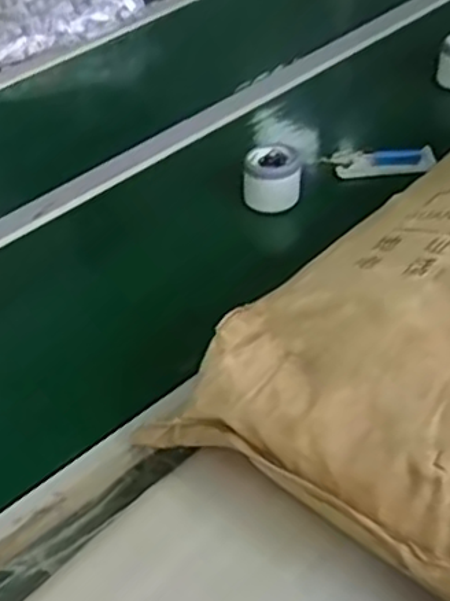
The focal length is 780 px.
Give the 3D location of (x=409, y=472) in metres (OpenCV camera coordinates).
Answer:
(0.109, 0.105, 0.480)

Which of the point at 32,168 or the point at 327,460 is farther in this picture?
the point at 32,168

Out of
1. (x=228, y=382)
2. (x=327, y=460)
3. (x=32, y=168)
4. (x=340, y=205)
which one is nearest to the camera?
(x=327, y=460)

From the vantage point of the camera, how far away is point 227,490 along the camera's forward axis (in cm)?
54.0

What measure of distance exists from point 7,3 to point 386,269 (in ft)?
2.945

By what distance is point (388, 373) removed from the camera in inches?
19.80

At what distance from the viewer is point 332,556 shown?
52.2 cm

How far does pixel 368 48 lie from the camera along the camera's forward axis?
1229mm

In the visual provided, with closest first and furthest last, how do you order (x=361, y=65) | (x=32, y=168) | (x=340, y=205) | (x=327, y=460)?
1. (x=327, y=460)
2. (x=340, y=205)
3. (x=361, y=65)
4. (x=32, y=168)

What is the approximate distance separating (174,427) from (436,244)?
227 millimetres

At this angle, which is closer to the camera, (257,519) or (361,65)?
(257,519)

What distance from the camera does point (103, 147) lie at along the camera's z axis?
7.181 feet

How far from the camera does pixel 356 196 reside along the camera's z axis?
0.925m

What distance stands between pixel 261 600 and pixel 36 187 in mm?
1916

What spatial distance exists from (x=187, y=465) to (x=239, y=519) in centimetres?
5.2

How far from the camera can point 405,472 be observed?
482 mm

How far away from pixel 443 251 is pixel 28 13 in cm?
88.3

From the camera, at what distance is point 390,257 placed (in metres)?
0.598

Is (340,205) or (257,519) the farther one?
(340,205)

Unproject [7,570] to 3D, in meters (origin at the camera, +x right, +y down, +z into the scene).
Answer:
(-0.153, 0.191, 0.523)

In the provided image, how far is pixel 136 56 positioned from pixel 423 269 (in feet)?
2.865

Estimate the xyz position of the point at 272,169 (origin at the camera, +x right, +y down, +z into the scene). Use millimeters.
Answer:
(45, -132, 849)

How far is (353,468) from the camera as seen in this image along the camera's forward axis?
1.632 ft
